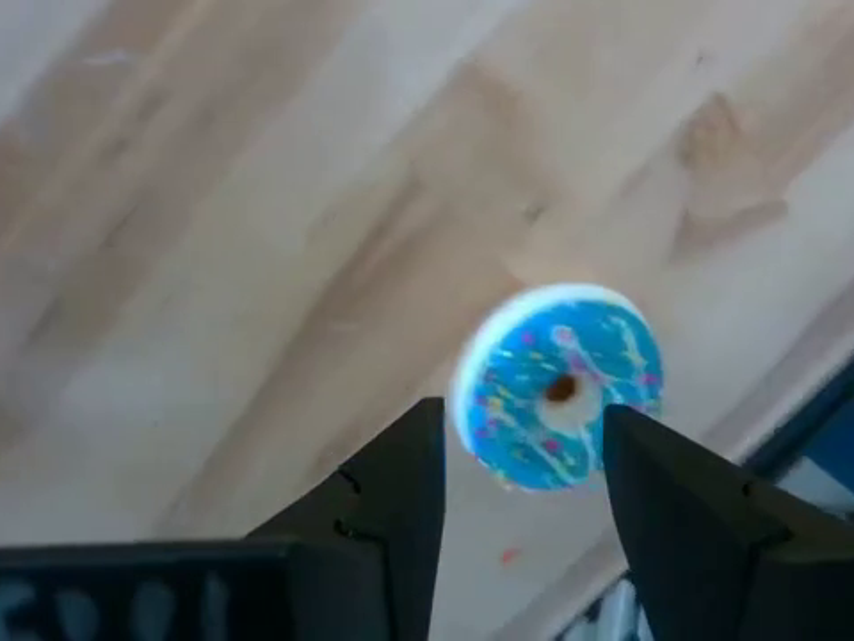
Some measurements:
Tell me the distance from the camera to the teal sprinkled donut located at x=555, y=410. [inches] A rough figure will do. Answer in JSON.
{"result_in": 5}
